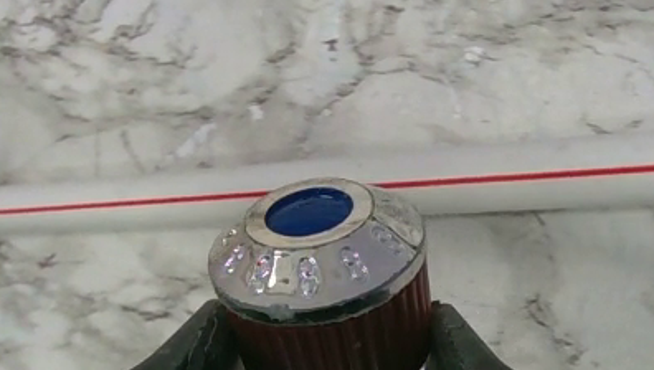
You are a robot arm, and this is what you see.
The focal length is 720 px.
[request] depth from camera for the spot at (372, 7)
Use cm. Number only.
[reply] 29.5
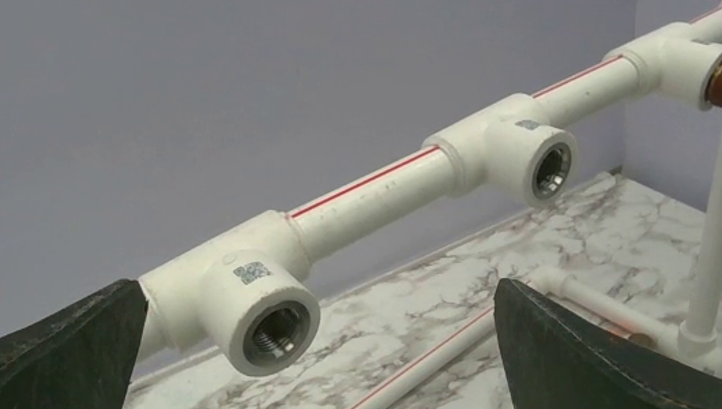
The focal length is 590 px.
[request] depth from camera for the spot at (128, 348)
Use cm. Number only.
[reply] 13.5
